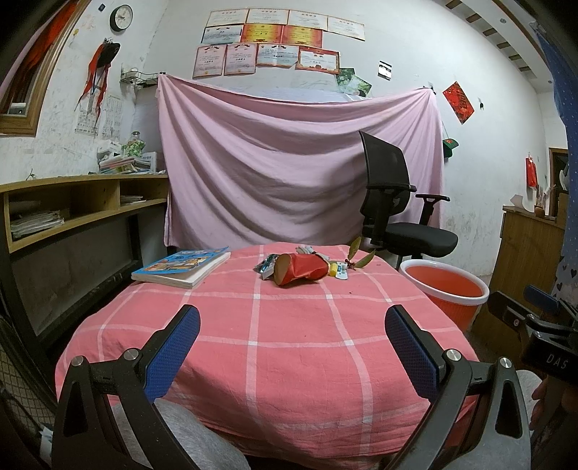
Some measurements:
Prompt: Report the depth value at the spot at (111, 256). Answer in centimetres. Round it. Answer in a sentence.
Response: Its depth is about 100 centimetres.

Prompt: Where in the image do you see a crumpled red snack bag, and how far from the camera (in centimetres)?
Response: (300, 269), 35 centimetres

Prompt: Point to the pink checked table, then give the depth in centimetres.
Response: (289, 344), 23 centimetres

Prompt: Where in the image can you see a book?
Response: (182, 266)

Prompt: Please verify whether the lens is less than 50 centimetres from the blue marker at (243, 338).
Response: This photo doesn't show any blue marker.

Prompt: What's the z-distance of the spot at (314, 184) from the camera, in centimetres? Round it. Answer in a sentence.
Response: I'd say 121 centimetres.

